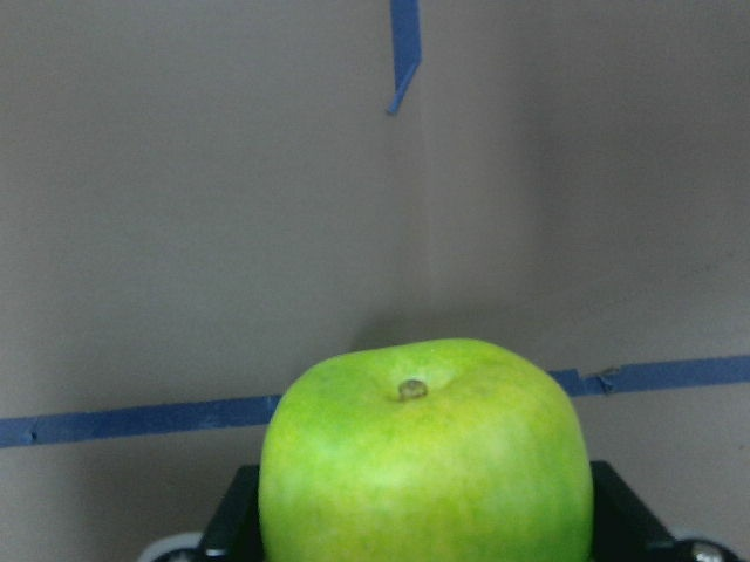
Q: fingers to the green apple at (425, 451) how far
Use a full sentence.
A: The Euclidean distance from the gripper fingertips to the green apple at (425, 451) is 1.6 inches.
